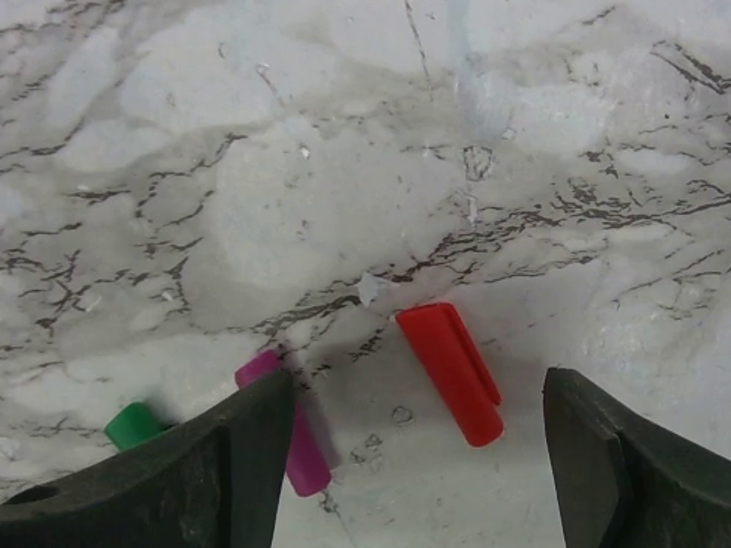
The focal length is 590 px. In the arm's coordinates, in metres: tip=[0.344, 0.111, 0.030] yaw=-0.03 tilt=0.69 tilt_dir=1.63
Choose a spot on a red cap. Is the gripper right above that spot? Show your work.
Red cap: at (437, 335)
Where the gripper would land: (421, 371)
Offset right in the image ≈ 0.005 m
Offset up in the image ≈ 0.010 m
Image right, in the arm's axes = (cos(yaw), sin(yaw)) = (cos(-0.03), sin(-0.03)) = (1.000, -0.030)
Image up, in the arm's axes = (-sin(yaw), cos(yaw)) = (0.030, 1.000)
Move = offset right · image right + offset up · image up = 0.005 · (1.000, -0.030) + 0.010 · (0.030, 1.000) = (0.005, 0.010) m
Goal = tip + move = (0.344, 0.111) + (0.005, 0.010) = (0.349, 0.121) m
Length of the move = √(0.005² + 0.010²) = 0.011 m
Lined up (within 0.02 m)? 0.011 < 0.02, so yes
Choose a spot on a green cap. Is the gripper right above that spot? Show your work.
Green cap: at (134, 425)
Where the gripper would land: (421, 371)
Offset right in the image ≈ -0.080 m
Offset up in the image ≈ -0.016 m
Image right, in the arm's axes = (cos(yaw), sin(yaw)) = (cos(-0.03), sin(-0.03)) = (1.000, -0.030)
Image up, in the arm's axes = (-sin(yaw), cos(yaw)) = (0.030, 1.000)
Move = offset right · image right + offset up · image up = -0.080 · (1.000, -0.030) + (-0.016) · (0.030, 1.000) = (-0.080, -0.014) m
Goal = tip + move = (0.344, 0.111) + (-0.080, -0.014) = (0.264, 0.097) m
Length of the move = √((-0.080)² + (-0.014)²) = 0.081 m
Lined up (within 0.02 m)? 0.081 ≥ 0.02, so no
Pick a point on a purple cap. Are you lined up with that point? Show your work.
Purple cap: at (308, 470)
Where the gripper would land: (421, 371)
Offset right in the image ≈ -0.031 m
Offset up in the image ≈ -0.029 m
Image right, in the arm's axes = (cos(yaw), sin(yaw)) = (cos(-0.03), sin(-0.03)) = (1.000, -0.030)
Image up, in the arm's axes = (-sin(yaw), cos(yaw)) = (0.030, 1.000)
Move = offset right · image right + offset up · image up = -0.031 · (1.000, -0.030) + (-0.029) · (0.030, 1.000) = (-0.032, -0.028) m
Goal = tip + move = (0.344, 0.111) + (-0.032, -0.028) = (0.312, 0.083) m
Length of the move = √((-0.032)² + (-0.028)²) = 0.043 m
Lined up (within 0.02 m)? 0.043 ≥ 0.02, so no
